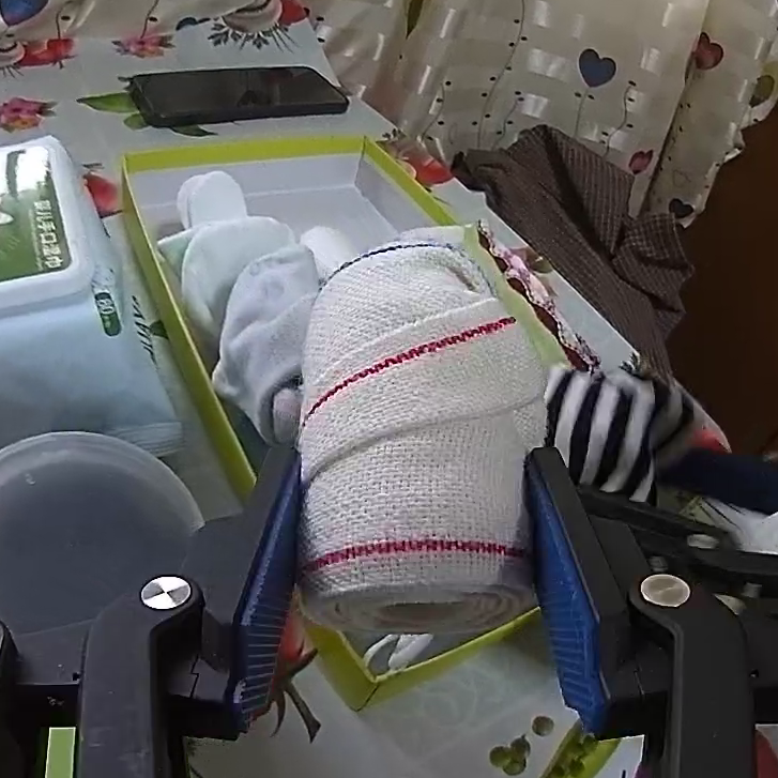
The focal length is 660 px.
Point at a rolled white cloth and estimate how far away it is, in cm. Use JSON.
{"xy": [417, 439], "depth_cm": 10.3}
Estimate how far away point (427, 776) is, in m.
0.160
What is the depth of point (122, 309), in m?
0.205
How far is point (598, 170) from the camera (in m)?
0.671
